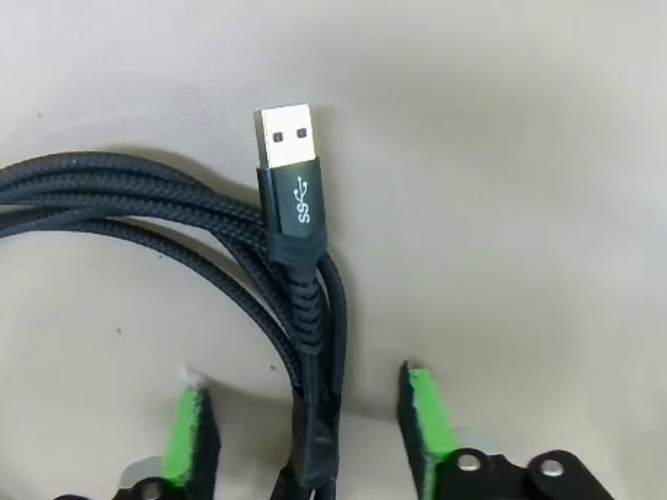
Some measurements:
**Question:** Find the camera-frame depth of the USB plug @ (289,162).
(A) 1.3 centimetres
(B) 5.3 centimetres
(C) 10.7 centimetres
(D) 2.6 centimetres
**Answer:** C

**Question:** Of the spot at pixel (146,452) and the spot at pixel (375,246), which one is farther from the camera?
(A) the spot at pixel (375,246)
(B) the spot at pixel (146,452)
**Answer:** B

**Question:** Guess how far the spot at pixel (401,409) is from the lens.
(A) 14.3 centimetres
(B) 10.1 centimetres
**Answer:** A

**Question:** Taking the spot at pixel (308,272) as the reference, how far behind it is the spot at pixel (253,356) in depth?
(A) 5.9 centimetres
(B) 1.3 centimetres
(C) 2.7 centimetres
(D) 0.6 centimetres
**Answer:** C

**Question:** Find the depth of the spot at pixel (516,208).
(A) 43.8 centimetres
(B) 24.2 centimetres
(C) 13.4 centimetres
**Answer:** C

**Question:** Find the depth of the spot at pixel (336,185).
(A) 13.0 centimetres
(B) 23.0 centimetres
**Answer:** A

